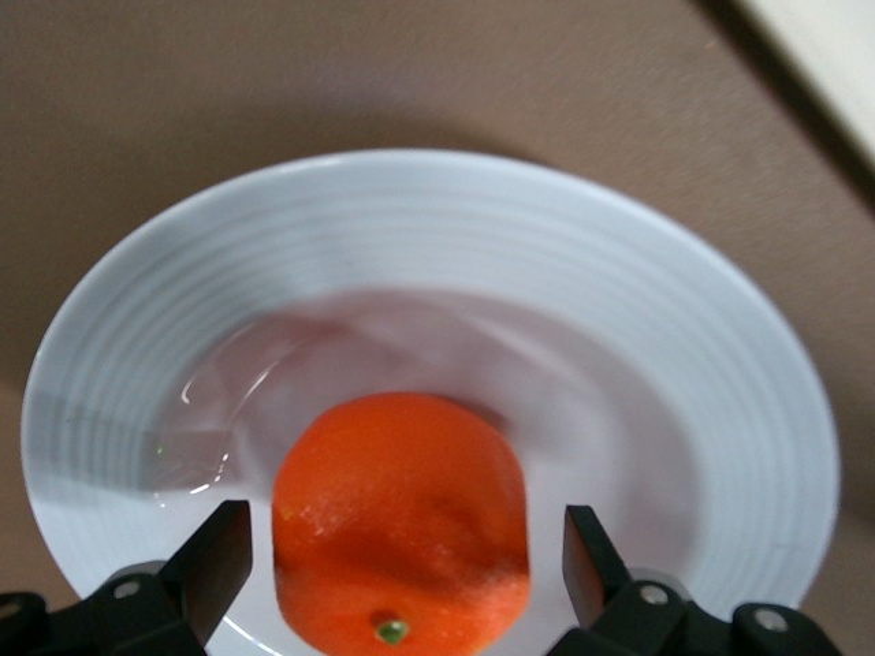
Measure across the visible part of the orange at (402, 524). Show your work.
Physical span ≈ 6.2 cm
Opposite edges: (272, 524), (527, 524)
Apparent span = 527 - 272 = 255 px
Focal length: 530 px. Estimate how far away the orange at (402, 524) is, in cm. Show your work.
Depth = focal length * physical span / apparent span = 530 * 6.2 / 255 = 12.9 cm
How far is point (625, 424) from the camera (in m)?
0.14
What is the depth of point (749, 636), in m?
0.09
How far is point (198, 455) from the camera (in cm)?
15.6
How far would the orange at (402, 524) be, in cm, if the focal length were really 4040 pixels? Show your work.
Depth = focal length * physical span / apparent span = 4040 * 6.2 / 255 = 98.2 cm
